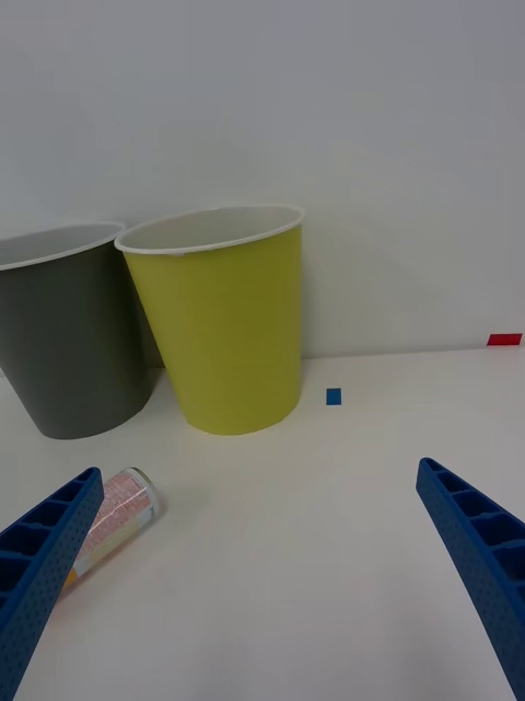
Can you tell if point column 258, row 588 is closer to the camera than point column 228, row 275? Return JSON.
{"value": true}

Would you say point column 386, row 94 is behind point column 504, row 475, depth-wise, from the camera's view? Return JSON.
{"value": true}

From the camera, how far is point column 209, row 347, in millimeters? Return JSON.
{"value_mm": 442}

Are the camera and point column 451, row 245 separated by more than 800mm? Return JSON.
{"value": false}

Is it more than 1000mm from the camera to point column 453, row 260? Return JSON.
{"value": false}

